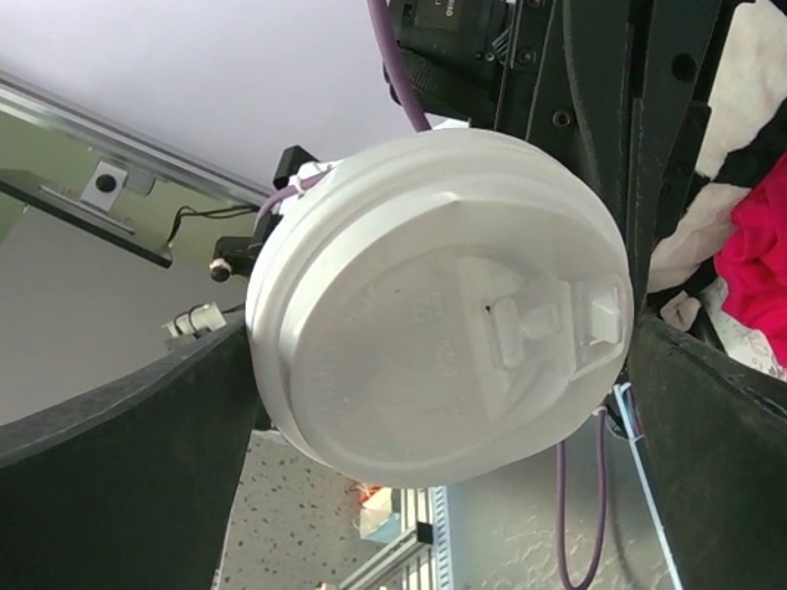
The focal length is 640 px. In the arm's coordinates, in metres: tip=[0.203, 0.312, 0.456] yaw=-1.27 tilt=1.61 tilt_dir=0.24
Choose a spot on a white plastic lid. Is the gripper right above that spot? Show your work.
White plastic lid: pixel (440, 292)
Where the gripper would land: (445, 322)
Error right in the picture ≈ 0.015 m
Error up in the picture ≈ -0.007 m (measured parallel to the ground, though from here the point appears above the landing spot)
Picture right, in the arm's axes = (cos(yaw), sin(yaw)) = (cos(-1.27), sin(-1.27)) = (0.296, -0.955)
Picture up, in the arm's axes = (-sin(yaw), cos(yaw)) = (0.955, 0.296)
Move = error right · picture right + error up · picture up = 0.015 · (0.296, -0.955) + (-0.007) · (0.955, 0.296) = (-0.002, -0.016) m
New position = tip + move = (0.203, 0.312) + (-0.002, -0.016) = (0.201, 0.296) m
Length of the move = √((-0.002)² + (-0.016)²) = 0.016 m
Lined up (within 0.02 m)? 0.016 < 0.02, so yes
